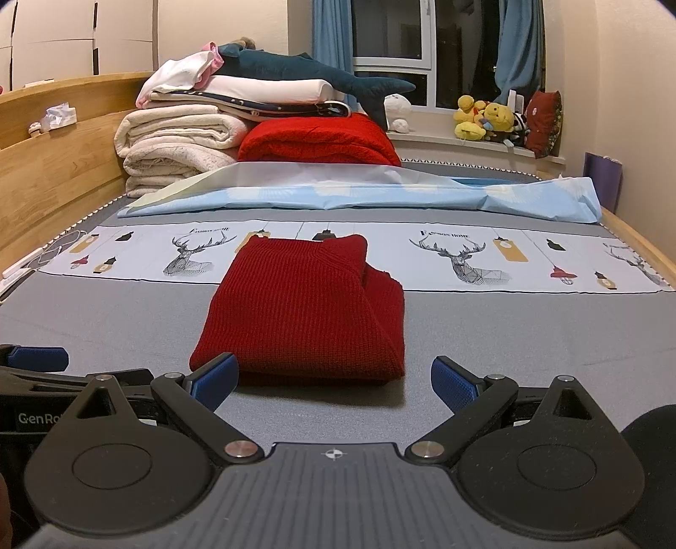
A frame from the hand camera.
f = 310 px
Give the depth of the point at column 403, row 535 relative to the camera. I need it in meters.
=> 0.036 meters
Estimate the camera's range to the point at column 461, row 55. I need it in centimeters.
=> 170.6 centimeters
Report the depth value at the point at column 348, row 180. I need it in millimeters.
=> 1016 millimeters
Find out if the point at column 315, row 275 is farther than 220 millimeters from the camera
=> yes
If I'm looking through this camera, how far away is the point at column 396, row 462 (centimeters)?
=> 5.4 centimeters
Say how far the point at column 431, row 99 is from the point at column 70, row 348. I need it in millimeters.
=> 2440 millimeters
